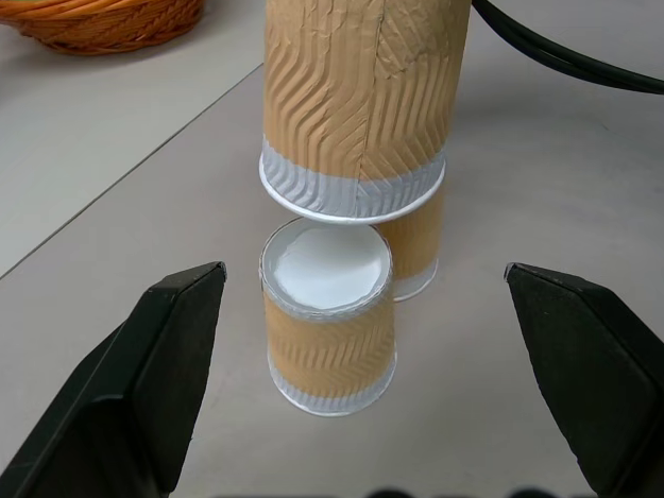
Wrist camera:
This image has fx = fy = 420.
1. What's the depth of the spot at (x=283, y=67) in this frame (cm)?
11.9 centimeters from the camera.
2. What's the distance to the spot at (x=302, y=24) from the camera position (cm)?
Roughly 10.9 centimeters.
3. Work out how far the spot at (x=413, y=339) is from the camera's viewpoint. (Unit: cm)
Around 23.0 centimeters.
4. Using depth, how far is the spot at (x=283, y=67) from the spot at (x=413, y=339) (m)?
Roughly 0.161 meters in a straight line.
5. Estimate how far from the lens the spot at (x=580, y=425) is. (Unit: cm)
That's 7.5 centimeters.
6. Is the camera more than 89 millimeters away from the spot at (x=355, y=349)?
Yes.
